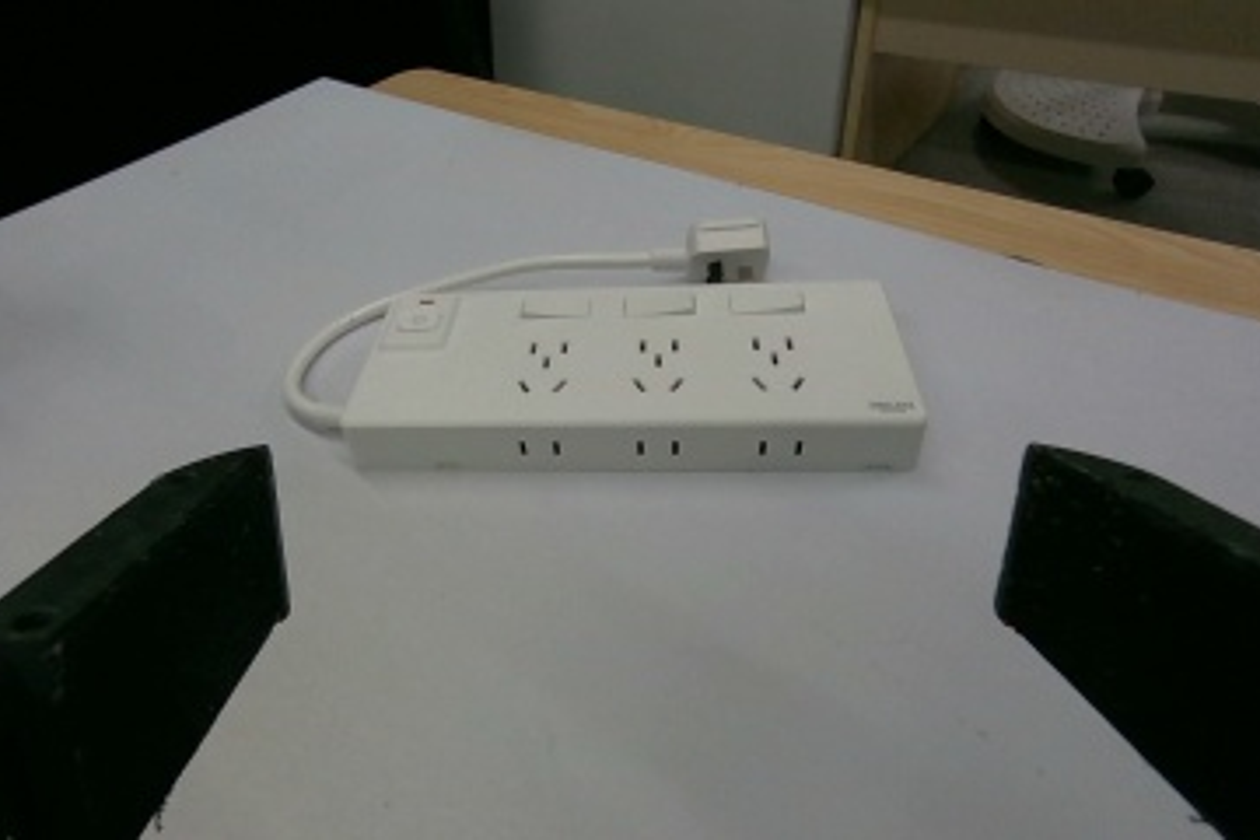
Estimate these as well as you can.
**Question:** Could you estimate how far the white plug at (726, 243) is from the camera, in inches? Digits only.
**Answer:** 13.4

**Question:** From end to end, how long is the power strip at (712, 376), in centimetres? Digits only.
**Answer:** 20.9

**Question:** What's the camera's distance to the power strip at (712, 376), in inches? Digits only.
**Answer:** 11.3

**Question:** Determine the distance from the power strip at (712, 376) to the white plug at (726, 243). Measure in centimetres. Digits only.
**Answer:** 8.3

